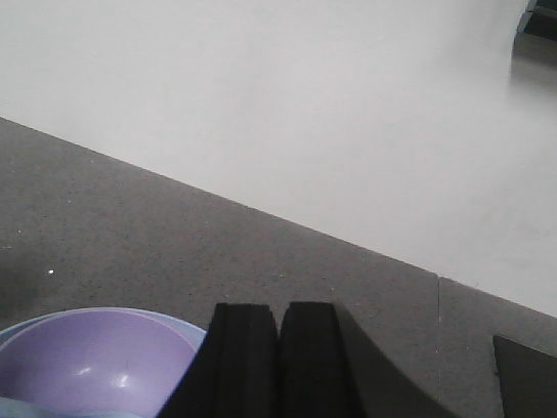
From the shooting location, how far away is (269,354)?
9.3 cm

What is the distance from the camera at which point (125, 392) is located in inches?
14.31

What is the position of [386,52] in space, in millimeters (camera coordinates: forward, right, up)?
(605, 128, 186)

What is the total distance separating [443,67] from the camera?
592 mm

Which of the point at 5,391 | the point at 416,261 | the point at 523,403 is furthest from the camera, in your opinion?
the point at 416,261

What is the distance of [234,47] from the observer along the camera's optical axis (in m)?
0.655

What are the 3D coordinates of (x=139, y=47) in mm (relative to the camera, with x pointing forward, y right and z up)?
(693, -188, 219)

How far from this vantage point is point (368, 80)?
24.46 inches

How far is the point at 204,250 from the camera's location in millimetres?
591

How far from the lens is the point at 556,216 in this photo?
2.004 ft

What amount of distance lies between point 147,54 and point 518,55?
0.462m

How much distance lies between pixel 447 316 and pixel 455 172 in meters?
0.173

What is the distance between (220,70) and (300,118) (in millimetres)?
124

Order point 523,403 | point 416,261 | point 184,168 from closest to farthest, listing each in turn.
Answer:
point 523,403 → point 416,261 → point 184,168

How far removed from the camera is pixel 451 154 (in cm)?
62.2

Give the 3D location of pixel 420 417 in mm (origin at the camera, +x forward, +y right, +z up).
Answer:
(73, 20, -29)

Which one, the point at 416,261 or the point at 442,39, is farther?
the point at 416,261

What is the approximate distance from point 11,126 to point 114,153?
0.164 metres

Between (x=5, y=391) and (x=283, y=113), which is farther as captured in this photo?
(x=283, y=113)

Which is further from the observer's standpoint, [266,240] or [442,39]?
[266,240]

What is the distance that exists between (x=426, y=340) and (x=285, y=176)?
0.282 m

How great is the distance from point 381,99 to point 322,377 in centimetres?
57.3

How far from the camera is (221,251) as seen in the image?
60.0 centimetres
